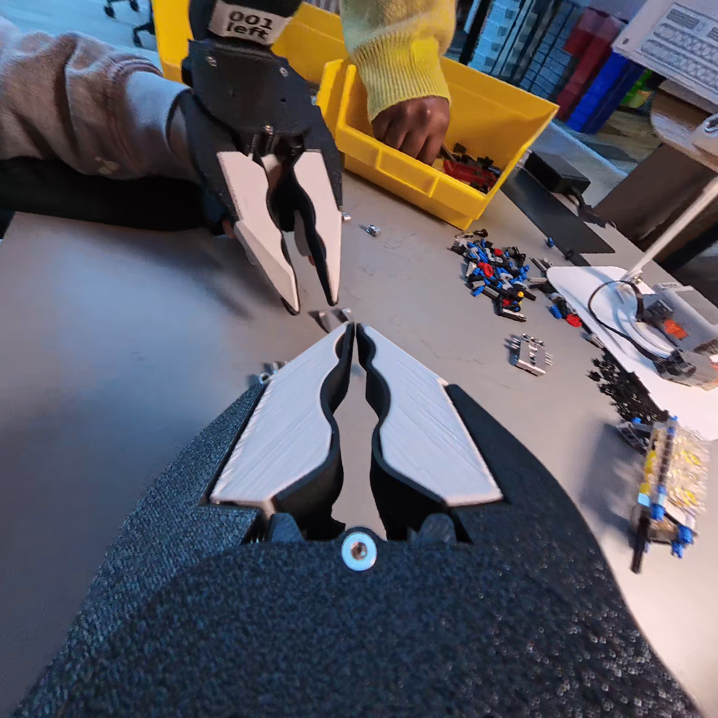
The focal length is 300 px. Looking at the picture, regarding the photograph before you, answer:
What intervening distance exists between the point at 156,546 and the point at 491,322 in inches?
11.81

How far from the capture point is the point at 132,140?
0.231m

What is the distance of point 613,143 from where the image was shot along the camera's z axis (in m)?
3.835

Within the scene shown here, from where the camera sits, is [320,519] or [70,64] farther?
[70,64]

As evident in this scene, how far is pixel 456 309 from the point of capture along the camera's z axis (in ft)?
0.966

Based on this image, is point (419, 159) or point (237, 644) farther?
point (419, 159)

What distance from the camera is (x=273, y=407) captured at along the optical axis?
3.46 inches

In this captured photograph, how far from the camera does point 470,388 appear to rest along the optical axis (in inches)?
9.54

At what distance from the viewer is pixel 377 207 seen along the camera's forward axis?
374 millimetres

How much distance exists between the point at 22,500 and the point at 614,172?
458.5cm

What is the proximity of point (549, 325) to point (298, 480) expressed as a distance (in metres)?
0.328

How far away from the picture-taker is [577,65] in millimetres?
3709

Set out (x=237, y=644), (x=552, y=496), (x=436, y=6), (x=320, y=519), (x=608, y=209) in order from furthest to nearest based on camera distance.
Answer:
1. (x=608, y=209)
2. (x=436, y=6)
3. (x=320, y=519)
4. (x=552, y=496)
5. (x=237, y=644)

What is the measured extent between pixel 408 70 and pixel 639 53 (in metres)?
0.202

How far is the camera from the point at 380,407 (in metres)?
0.102

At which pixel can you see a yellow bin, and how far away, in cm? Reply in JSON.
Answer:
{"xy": [423, 182], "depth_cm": 35.4}

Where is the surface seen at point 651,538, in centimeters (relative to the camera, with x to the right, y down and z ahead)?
(18.6, 11.4, 19.1)

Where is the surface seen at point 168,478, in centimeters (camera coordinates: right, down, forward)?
(-4.3, 2.7, 6.8)
